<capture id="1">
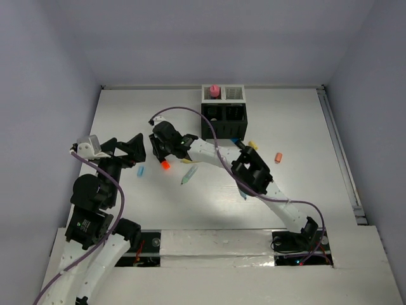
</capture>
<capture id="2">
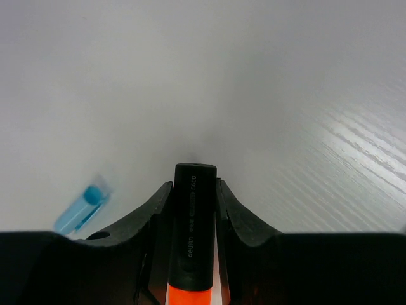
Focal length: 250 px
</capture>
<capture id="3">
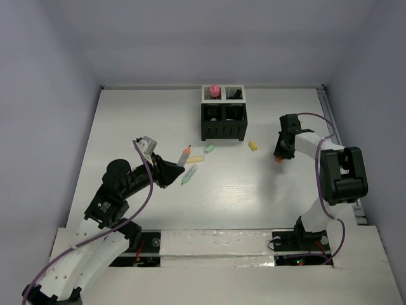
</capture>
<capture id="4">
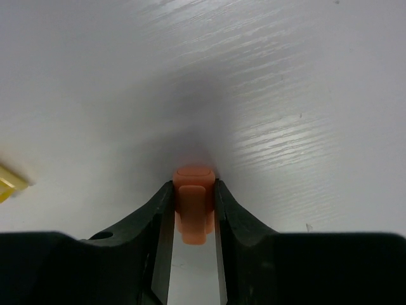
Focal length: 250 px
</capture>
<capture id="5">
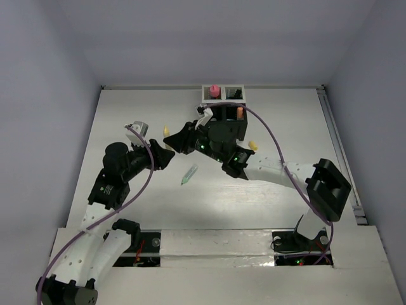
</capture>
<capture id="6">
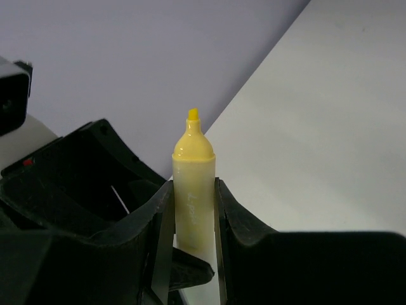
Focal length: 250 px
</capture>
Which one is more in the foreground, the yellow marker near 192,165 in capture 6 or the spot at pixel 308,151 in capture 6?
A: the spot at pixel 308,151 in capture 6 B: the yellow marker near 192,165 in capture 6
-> B
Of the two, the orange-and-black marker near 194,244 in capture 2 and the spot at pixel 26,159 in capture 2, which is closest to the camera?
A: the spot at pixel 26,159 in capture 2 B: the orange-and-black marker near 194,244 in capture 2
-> B
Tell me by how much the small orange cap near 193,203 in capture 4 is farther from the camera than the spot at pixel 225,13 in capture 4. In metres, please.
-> 0.022 metres
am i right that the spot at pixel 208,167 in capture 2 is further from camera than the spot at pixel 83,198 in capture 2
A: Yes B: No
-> B
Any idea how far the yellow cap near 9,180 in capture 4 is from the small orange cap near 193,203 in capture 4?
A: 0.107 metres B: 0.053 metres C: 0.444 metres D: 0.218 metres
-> A
